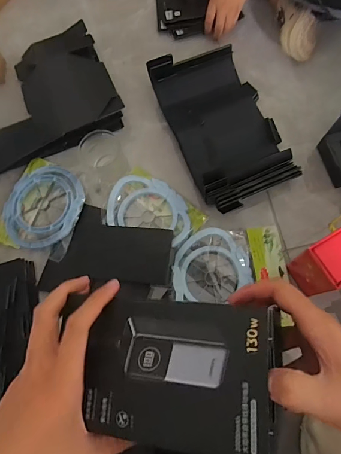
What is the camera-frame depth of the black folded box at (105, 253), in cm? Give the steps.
Opposite edges: (47, 259), (171, 253)
True span across the line of sight ≈ 22.5 cm
Span in pixels = √((171 - 47)² + (259 - 253)²) = 124 px
Focal length ≈ 340 px
Distance from the camera = focal length × true span / span in pixels = 340 × 22.5 / 124 = 61.7 cm
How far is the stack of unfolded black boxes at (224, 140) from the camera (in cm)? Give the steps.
Opposite edges: (163, 55), (242, 206)
True span across the line of sight ≈ 34.2 cm
Span in pixels = √((242 - 163)² + (206 - 55)²) = 170 px
Distance from the camera = focal length × true span / span in pixels = 340 × 34.2 / 170 = 68.4 cm
